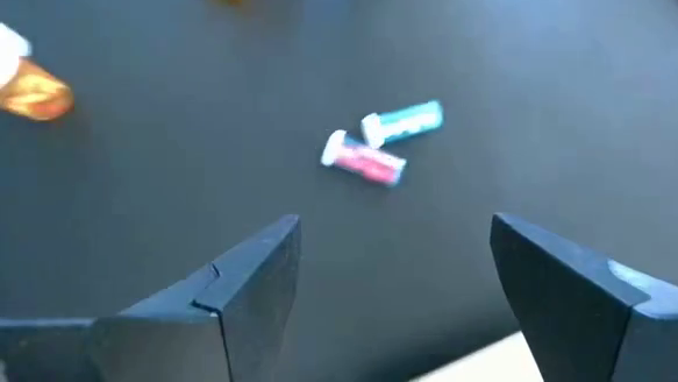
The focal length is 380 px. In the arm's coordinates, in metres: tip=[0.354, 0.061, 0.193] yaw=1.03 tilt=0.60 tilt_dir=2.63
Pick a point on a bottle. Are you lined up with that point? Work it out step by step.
Bottle: at (35, 94)
Spot straight below the gripper: (387, 255)
Offset right in the picture ≈ -0.285 m
Offset up in the picture ≈ 0.123 m
Picture right, in the arm's axes = (cos(yaw), sin(yaw)) = (cos(1.03), sin(1.03)) = (0.515, 0.857)
Picture up, in the arm's axes = (-sin(yaw), cos(yaw)) = (-0.857, 0.515)
Move = offset right × picture right + offset up × picture up = -0.285 × (0.515, 0.857) + 0.123 × (-0.857, 0.515) = (-0.252, -0.181) m
Target = tip + move = (0.354, 0.061) + (-0.252, -0.181) = (0.102, -0.120) m
Distance to move = √((-0.252)² + (-0.181)²) = 0.310 m
Lined up (within 0.02 m)? 0.310 ≥ 0.02, so no
